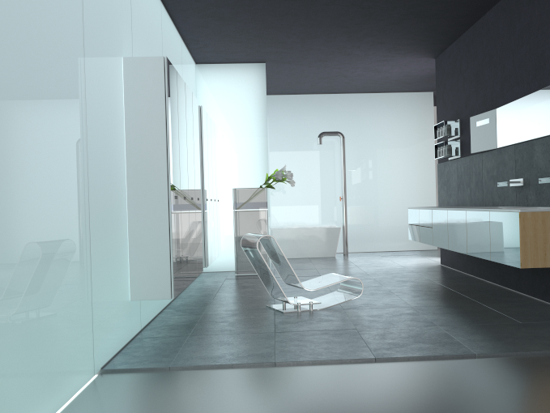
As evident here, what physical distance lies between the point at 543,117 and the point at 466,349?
3.36m

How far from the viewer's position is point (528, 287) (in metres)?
8.53

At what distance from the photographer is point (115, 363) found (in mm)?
5642

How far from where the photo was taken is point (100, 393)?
4.79 metres

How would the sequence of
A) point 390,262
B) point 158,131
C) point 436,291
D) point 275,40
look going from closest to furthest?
1. point 158,131
2. point 436,291
3. point 275,40
4. point 390,262

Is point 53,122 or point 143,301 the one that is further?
point 143,301

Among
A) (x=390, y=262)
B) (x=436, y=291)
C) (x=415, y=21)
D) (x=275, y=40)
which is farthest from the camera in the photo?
(x=390, y=262)

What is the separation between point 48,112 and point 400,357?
308cm

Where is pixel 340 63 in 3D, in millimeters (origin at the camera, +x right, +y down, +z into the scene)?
(1224, -2662, 13338)

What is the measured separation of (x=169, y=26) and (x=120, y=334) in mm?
5075

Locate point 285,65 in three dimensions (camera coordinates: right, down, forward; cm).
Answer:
(20, -263, 1348)

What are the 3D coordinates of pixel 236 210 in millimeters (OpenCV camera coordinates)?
(-644, 63, 12295)

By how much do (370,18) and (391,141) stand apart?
7073mm

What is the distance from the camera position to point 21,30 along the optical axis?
395cm

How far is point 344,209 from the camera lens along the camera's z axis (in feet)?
53.1

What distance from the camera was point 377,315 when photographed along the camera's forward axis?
7.50 meters

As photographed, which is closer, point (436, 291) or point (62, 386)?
point (62, 386)

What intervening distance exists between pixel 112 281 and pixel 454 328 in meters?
3.10

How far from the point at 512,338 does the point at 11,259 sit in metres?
4.13

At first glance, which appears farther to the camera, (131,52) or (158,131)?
(131,52)

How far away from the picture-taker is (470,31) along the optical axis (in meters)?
10.7

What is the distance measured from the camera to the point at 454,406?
4148 millimetres

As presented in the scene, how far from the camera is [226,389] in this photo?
4783mm
